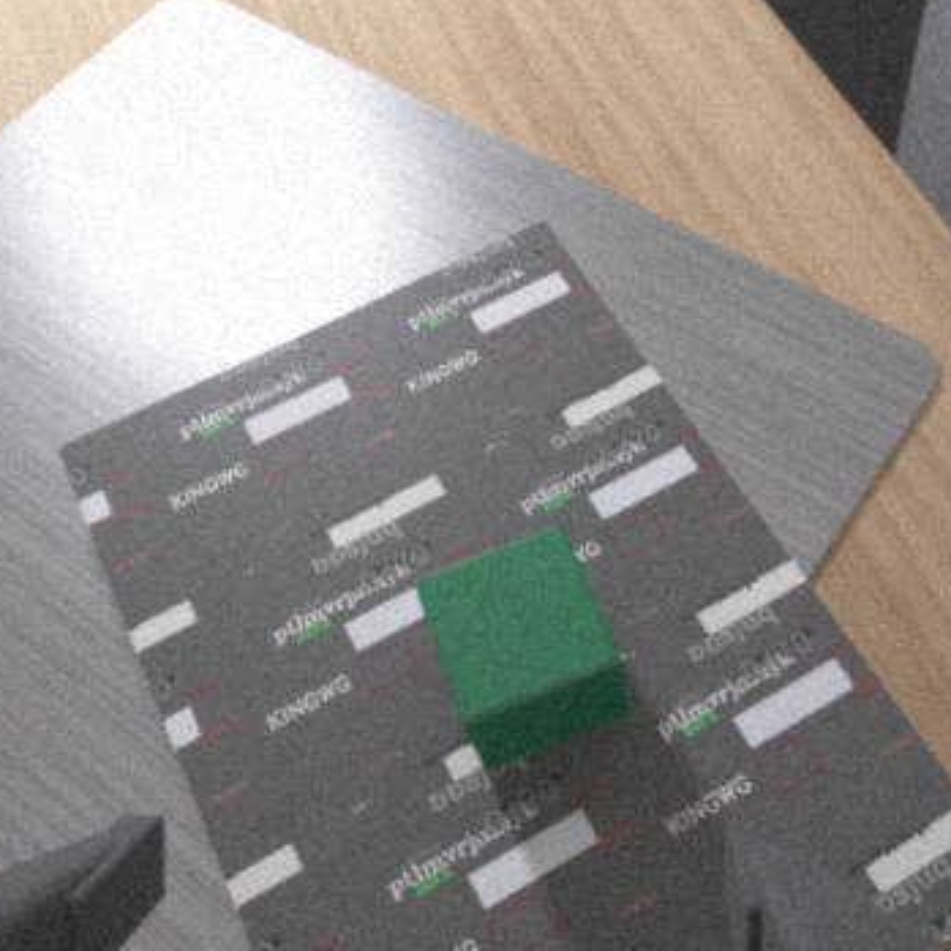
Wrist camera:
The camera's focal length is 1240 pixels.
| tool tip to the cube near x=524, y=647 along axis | 0.113 m |
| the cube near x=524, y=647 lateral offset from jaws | 0.003 m to the right |
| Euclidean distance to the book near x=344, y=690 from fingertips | 0.157 m |
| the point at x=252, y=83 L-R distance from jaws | 0.111 m to the left |
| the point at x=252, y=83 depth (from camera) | 0.462 m |
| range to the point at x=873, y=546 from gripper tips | 0.209 m |
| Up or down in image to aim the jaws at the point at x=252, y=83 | up |
